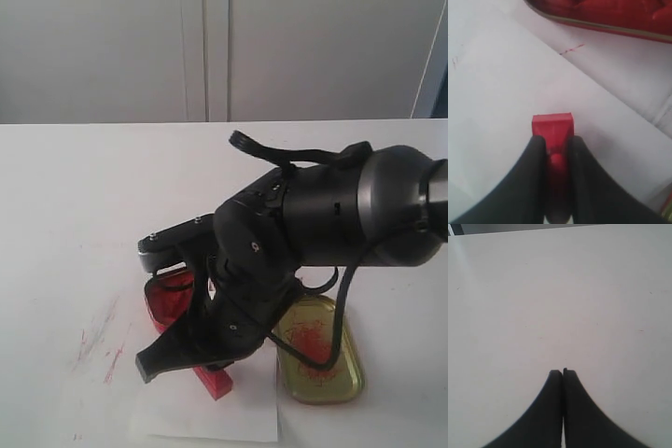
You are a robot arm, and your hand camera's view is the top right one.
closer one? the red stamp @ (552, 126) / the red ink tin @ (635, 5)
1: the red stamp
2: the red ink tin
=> 1
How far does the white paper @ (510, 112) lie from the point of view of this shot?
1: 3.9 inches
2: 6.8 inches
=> 2
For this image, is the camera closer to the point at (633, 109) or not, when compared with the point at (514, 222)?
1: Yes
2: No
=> 2
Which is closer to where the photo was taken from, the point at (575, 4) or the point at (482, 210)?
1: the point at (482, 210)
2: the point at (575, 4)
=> 1
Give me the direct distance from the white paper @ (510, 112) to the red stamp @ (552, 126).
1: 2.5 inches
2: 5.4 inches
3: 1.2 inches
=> 1
